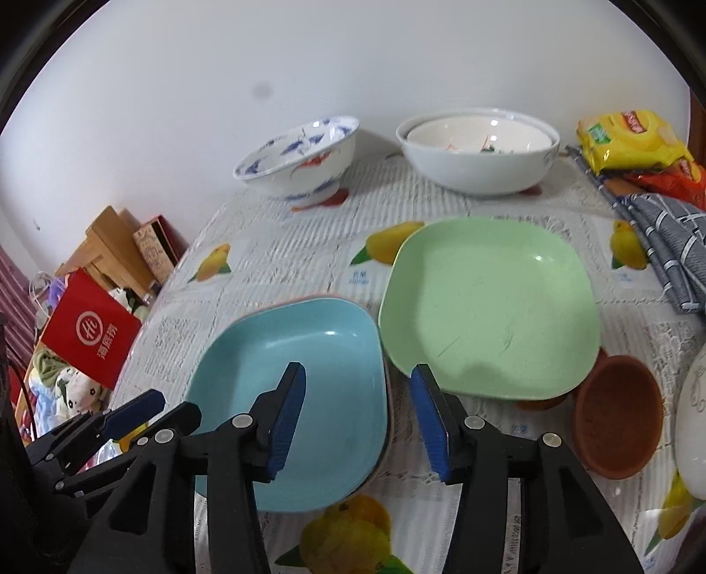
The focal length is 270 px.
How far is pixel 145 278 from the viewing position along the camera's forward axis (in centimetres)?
65.0

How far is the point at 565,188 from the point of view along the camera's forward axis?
0.779ft

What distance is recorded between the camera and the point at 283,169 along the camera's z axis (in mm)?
257

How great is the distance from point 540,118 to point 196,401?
537 millimetres

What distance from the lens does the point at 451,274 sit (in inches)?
8.13

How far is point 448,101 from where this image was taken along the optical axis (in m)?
0.300

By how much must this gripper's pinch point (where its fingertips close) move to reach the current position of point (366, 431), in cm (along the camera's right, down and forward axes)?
(0.3, 3.9, 1.6)

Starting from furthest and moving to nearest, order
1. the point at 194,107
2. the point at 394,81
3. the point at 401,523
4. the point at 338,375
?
the point at 194,107, the point at 394,81, the point at 338,375, the point at 401,523

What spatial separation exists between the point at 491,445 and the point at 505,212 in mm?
236

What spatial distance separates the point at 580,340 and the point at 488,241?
0.366 feet

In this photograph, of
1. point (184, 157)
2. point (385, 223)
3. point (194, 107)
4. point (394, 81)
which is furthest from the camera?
point (184, 157)

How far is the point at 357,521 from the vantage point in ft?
0.385

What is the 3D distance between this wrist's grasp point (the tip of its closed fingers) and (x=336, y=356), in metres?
0.057

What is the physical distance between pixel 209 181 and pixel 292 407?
56.4cm

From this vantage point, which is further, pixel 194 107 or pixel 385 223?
pixel 194 107

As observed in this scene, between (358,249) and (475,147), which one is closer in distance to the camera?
(358,249)

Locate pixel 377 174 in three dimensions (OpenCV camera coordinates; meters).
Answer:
(0.027, -0.177, 0.352)

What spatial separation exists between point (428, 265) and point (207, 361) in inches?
7.50

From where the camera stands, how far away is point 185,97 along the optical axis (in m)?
0.323

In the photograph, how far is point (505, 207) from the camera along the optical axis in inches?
9.31

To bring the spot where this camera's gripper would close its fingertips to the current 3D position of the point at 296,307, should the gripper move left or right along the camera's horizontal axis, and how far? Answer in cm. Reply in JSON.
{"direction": "left", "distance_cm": 4.6}

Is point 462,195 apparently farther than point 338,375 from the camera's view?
Yes

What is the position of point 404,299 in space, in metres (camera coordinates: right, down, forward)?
(0.032, -0.001, 0.190)

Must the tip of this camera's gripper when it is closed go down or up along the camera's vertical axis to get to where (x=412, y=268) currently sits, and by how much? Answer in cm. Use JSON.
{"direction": "up", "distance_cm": 6.1}

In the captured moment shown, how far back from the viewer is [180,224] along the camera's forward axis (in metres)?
0.579

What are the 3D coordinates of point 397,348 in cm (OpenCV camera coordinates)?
(2.3, 2.8, 16.0)

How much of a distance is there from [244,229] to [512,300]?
343 millimetres
